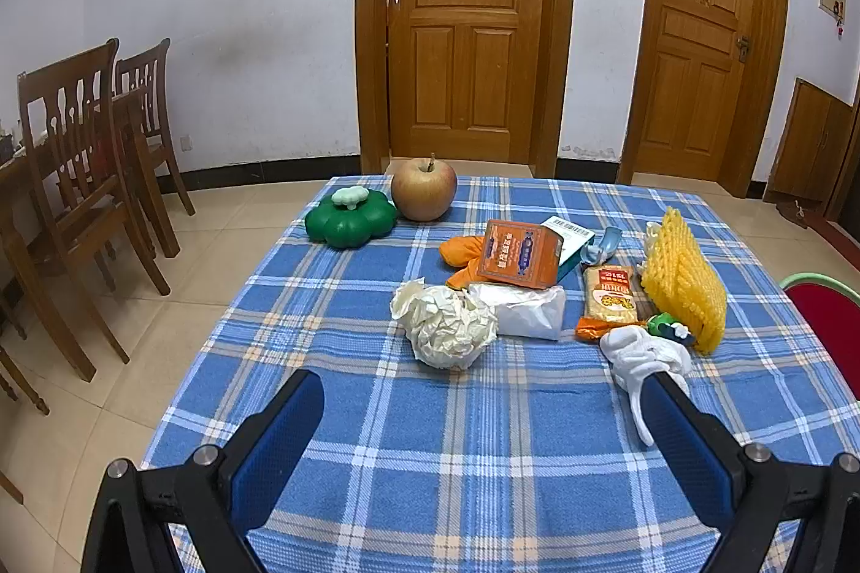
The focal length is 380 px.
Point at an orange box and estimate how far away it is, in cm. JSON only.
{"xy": [521, 253], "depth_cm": 26.8}
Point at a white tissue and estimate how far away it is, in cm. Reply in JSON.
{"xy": [450, 328], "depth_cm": 21.8}
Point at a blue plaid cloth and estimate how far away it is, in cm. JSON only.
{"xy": [491, 508], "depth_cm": 16.4}
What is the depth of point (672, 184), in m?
2.03
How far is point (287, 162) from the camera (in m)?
1.76
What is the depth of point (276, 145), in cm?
169.8
